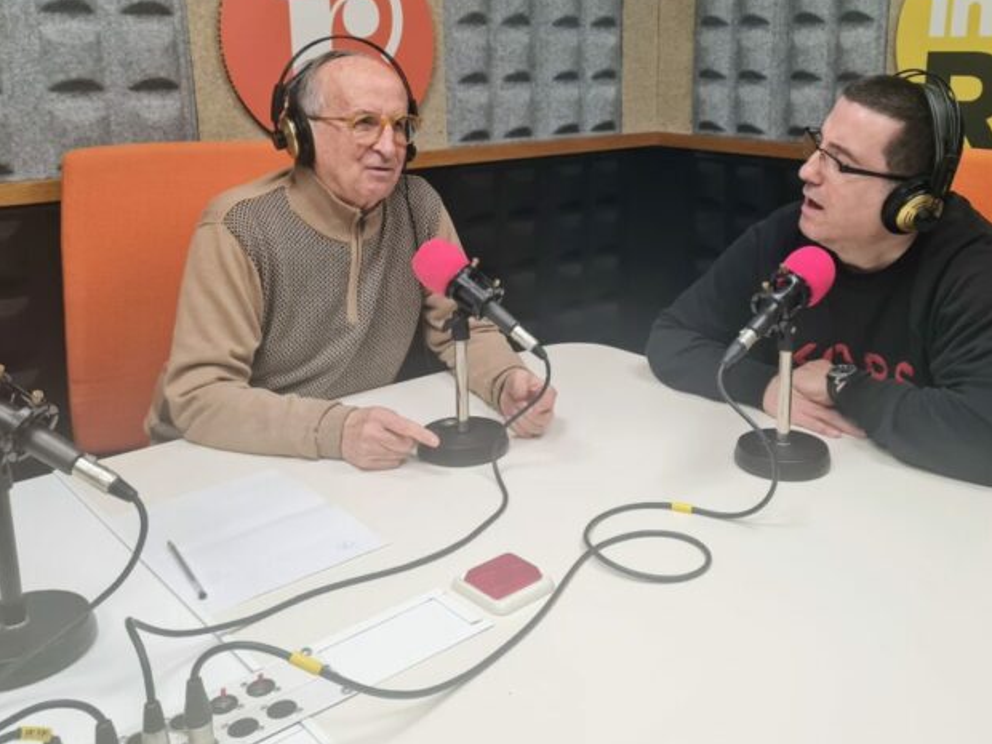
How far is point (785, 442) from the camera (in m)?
1.239
